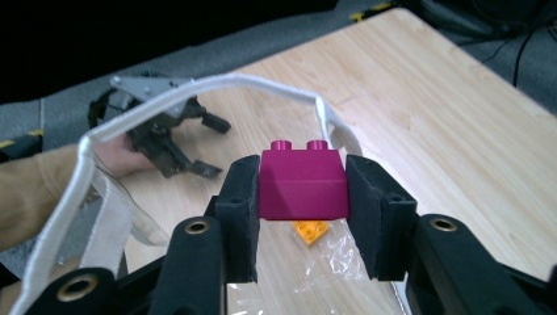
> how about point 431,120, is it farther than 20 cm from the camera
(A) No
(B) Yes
(B) Yes
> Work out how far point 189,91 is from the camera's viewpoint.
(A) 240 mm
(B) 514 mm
(A) 240 mm
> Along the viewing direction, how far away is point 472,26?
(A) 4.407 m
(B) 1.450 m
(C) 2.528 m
(B) 1.450 m
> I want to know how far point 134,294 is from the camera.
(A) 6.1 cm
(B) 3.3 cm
(A) 6.1 cm
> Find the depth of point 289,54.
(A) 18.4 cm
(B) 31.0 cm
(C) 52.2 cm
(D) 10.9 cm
(C) 52.2 cm
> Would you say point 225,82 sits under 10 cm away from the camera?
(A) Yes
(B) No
(B) No
